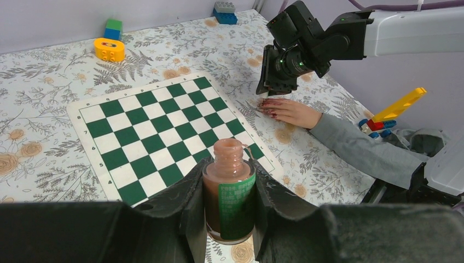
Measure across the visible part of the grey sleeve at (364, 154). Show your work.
Real span ≈ 8.5 cm
Endpoints: (358, 169), (371, 138)
Apparent span = √((371 − 358)² + (169 − 138)²) = 34 px
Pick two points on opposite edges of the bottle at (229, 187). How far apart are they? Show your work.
Real span ≈ 5.2 cm
Endpoints: (229, 138), (229, 244)
Apparent span = 244 − 138 = 106 px
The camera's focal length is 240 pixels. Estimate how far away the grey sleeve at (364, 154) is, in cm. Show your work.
Depth = focal length × real span ÷ apparent span = 240 × 8.5 ÷ 34 = 60.0 cm
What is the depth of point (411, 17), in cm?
31.6
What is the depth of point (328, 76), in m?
0.807
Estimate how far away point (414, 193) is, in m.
0.470
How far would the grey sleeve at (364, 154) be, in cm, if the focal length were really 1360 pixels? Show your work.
Depth = focal length × real span ÷ apparent span = 1360 × 8.5 ÷ 34 = 340.0 cm
